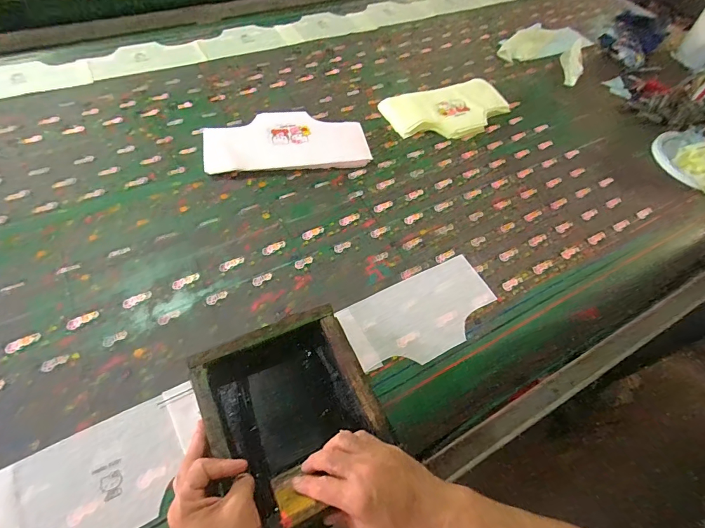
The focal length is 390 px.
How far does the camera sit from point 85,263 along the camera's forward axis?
25.18 inches

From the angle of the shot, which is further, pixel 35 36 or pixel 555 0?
pixel 555 0

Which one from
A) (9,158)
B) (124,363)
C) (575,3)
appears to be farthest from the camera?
(575,3)

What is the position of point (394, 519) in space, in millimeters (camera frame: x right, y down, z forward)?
(40, 247, 377)

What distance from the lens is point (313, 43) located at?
1.137 m

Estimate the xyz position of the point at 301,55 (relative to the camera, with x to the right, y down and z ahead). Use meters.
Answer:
(-0.143, -0.582, 1.090)

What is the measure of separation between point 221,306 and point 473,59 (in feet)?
3.321

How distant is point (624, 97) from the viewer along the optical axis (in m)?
1.095

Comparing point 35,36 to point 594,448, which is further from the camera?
point 594,448

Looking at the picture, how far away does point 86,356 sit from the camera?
21.78 inches

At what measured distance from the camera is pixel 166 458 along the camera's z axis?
0.490 metres

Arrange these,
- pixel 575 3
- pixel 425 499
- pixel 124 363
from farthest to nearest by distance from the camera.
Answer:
pixel 575 3 → pixel 124 363 → pixel 425 499

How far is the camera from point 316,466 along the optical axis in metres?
0.442

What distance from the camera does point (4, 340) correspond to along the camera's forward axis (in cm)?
55.5

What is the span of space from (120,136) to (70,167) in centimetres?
11.8

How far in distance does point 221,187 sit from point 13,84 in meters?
0.608

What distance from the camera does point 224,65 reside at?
1026 mm

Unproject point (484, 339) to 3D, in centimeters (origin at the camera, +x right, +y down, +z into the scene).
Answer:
(21.3, 12.2, 63.0)

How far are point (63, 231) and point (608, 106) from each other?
4.358 ft

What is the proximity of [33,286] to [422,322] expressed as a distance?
61.3cm

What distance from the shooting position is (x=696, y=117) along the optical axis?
1035mm

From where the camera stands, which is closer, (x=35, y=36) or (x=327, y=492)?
(x=327, y=492)

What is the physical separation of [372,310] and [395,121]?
0.511 m
